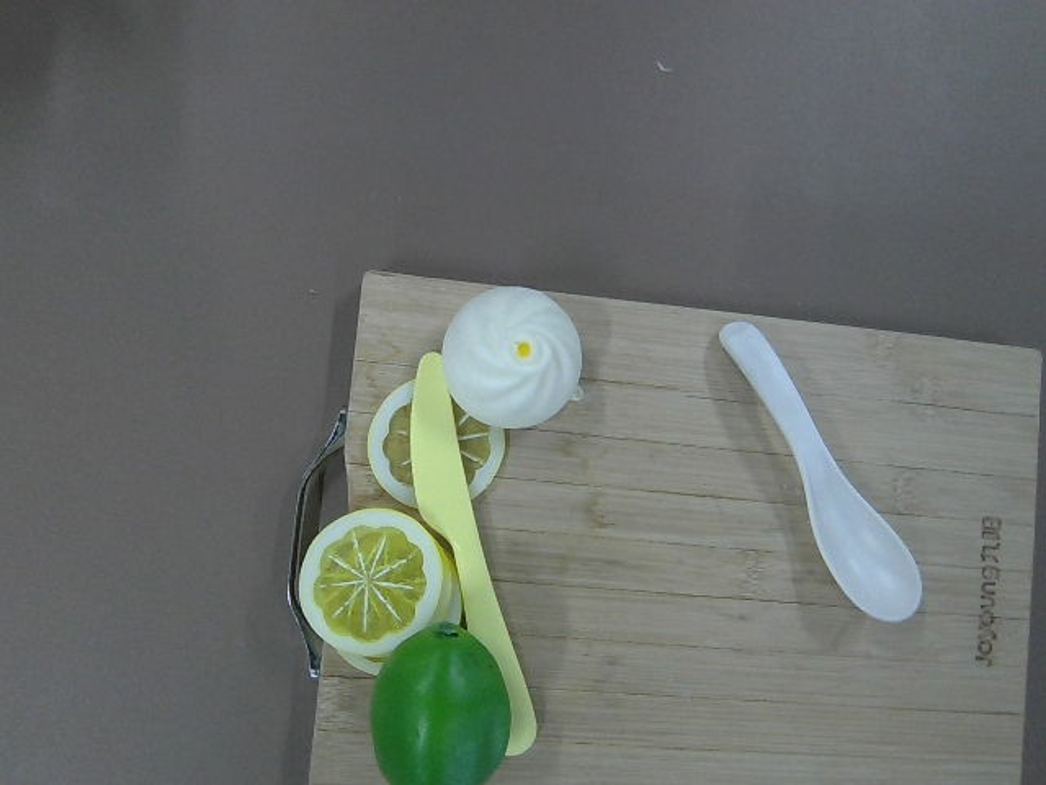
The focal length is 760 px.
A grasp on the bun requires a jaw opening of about 2 in.
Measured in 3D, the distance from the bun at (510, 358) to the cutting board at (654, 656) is 6 in.
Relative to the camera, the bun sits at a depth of 12 in.
